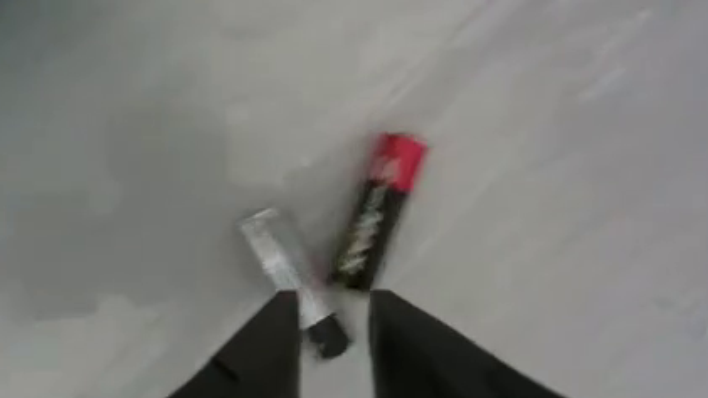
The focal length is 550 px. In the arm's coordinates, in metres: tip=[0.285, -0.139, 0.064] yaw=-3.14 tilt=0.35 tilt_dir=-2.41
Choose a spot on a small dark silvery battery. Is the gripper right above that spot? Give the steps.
Small dark silvery battery: at (269, 232)
Going straight down, the gripper lands at: (256, 256)
Error right in the picture ≈ 0.005 m
Error up in the picture ≈ 0.008 m
Picture right, in the arm's axes = (cos(yaw), sin(yaw)) = (cos(-3.14), sin(-3.14)) = (-1.000, -0.002)
Picture up, in the arm's axes = (-sin(yaw), cos(yaw)) = (0.002, -1.000)
Move = error right * picture right + error up * picture up = 0.005 * (-1.000, -0.002) + 0.008 * (0.002, -1.000) = (-0.005, -0.008) m
Target = tip + move = (0.285, -0.139) + (-0.005, -0.008) = (0.280, -0.147) m
Length of the move = sqrt((-0.005)^2 + (-0.008)^2) = 0.009 m
Lined up (within 0.02 m)? 0.009 < 0.02, so yes
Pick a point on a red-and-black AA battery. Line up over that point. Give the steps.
Red-and-black AA battery: at (401, 148)
Going straight down, the gripper lands at: (256, 256)
Error right in the picture ≈ 0.042 m
Error up in the picture ≈ 0.034 m
Picture right, in the arm's axes = (cos(yaw), sin(yaw)) = (cos(-3.14), sin(-3.14)) = (-1.000, -0.002)
Picture up, in the arm's axes = (-sin(yaw), cos(yaw)) = (0.002, -1.000)
Move = error right * picture right + error up * picture up = 0.042 * (-1.000, -0.002) + 0.034 * (0.002, -1.000) = (-0.042, -0.034) m
Target = tip + move = (0.285, -0.139) + (-0.042, -0.034) = (0.243, -0.173) m
Length of the move = sqrt((-0.042)^2 + (-0.034)^2) = 0.054 m
Lined up before the move (within 0.02 m)? 0.054 >= 0.02, so no
